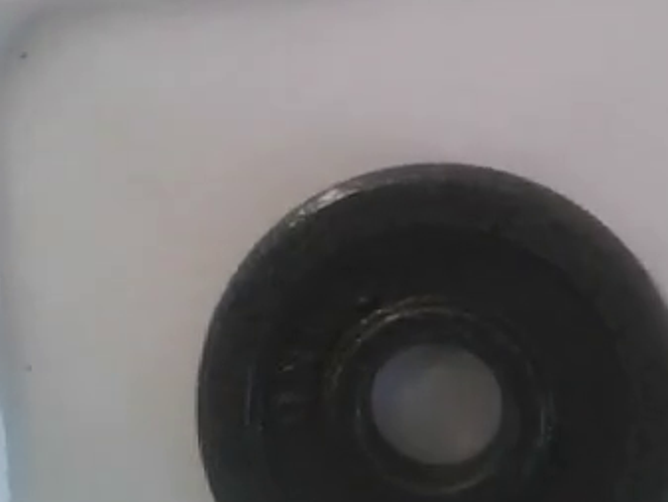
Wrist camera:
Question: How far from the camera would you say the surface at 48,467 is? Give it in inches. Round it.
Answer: 8

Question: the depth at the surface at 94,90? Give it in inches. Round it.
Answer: 8

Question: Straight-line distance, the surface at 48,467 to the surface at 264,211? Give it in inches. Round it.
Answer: 3

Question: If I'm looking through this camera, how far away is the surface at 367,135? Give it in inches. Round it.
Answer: 7

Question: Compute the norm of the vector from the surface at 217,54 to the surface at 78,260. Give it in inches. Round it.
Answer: 2

